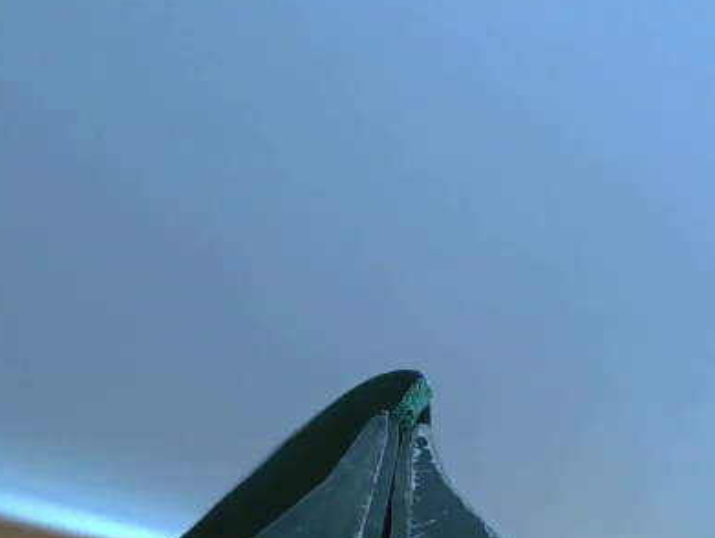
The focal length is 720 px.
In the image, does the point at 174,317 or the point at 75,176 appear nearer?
the point at 75,176

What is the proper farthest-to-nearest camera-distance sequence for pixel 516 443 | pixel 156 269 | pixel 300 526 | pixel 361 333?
pixel 516 443 → pixel 361 333 → pixel 156 269 → pixel 300 526

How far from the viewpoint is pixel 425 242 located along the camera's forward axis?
51.0cm

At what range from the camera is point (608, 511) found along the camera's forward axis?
733 mm

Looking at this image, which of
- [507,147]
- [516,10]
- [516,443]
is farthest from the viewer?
[516,443]

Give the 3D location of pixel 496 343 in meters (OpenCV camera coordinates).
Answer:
(0.114, 0.061, 0.573)

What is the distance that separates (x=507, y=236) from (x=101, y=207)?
27.4cm

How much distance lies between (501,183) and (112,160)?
0.820ft

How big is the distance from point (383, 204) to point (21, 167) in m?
0.225

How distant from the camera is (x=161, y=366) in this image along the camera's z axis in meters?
0.570

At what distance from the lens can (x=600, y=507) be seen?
28.59 inches

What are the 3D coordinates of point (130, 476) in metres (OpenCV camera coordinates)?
(-0.200, 0.185, 0.646)

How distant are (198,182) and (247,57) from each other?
0.292ft

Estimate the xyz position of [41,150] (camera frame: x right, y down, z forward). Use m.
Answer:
(-0.189, -0.070, 0.459)

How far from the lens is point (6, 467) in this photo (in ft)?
2.046

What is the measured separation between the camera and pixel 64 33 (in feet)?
1.373

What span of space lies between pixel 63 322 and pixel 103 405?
3.48 inches

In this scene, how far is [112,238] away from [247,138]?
4.70 inches

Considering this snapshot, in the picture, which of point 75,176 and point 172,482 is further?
point 172,482

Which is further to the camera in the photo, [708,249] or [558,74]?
[708,249]

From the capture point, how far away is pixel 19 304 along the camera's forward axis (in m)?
0.528

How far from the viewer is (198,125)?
0.452 m

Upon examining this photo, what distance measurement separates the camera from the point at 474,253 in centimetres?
51.8
